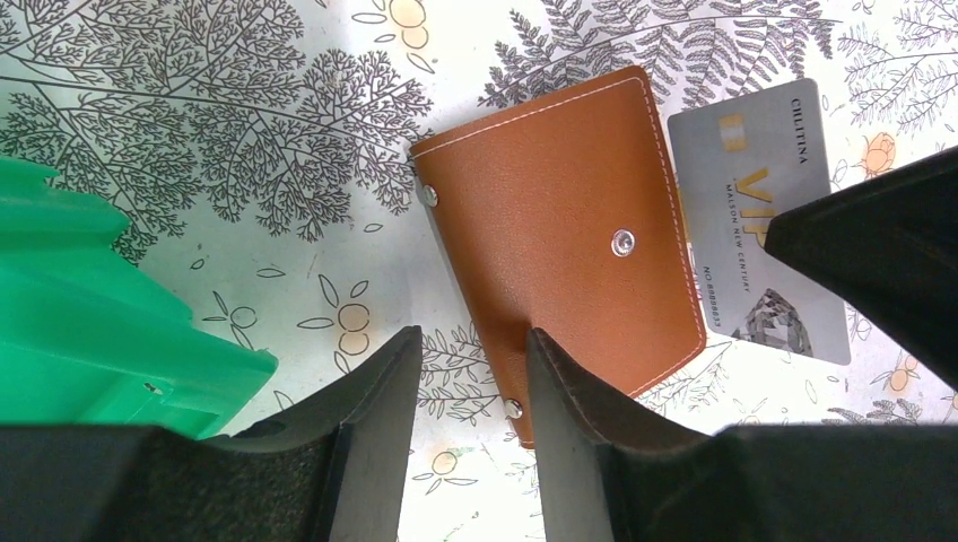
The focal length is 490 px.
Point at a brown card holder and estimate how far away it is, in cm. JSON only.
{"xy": [550, 180], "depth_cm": 14.9}
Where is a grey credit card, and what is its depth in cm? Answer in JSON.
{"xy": [747, 140], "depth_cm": 14.5}
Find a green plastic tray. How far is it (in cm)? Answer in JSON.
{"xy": [171, 378], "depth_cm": 9.1}
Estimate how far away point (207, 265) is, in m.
0.138
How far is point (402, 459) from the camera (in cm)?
11.5
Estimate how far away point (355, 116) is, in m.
0.147
